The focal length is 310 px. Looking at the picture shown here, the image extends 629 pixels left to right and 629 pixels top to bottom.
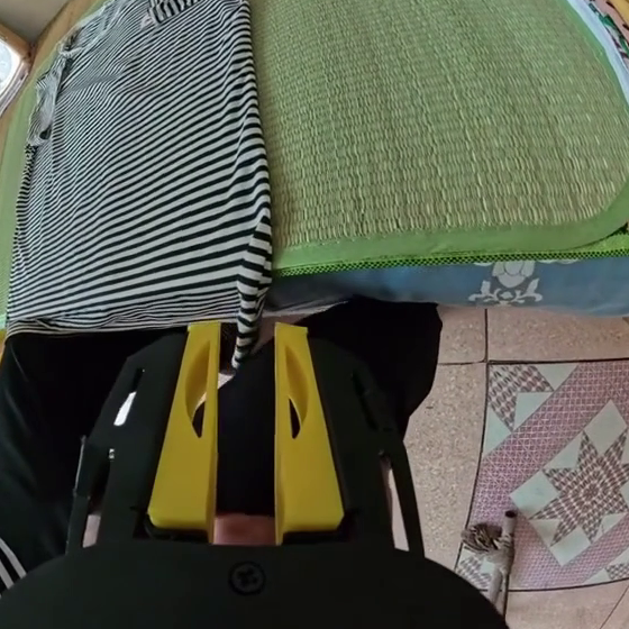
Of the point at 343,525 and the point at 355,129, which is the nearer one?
the point at 343,525

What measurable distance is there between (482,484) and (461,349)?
325 millimetres

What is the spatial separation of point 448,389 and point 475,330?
14.2 centimetres

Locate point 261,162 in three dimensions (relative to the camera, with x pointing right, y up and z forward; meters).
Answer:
(-0.034, 0.108, 0.208)

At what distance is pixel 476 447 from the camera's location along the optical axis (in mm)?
657

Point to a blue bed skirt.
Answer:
[604, 282]

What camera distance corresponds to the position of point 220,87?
23.4 centimetres

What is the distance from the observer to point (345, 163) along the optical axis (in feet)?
0.634

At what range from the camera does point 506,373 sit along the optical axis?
2.100 feet

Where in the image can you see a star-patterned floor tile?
(588, 484)

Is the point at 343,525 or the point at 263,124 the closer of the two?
the point at 343,525

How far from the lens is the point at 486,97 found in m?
0.159

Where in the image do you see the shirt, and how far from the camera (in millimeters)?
(144, 136), 277 millimeters

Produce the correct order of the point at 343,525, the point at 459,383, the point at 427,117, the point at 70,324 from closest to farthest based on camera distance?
the point at 343,525 → the point at 427,117 → the point at 70,324 → the point at 459,383

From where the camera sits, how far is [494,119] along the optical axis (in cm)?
15.8

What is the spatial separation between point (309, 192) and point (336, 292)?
74 mm

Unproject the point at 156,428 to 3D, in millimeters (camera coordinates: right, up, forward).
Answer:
(-38, -28, 68)

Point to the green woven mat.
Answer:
[436,69]

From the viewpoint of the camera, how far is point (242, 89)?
0.722ft

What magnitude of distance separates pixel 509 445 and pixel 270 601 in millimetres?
782

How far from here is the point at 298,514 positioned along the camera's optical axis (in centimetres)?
5.9
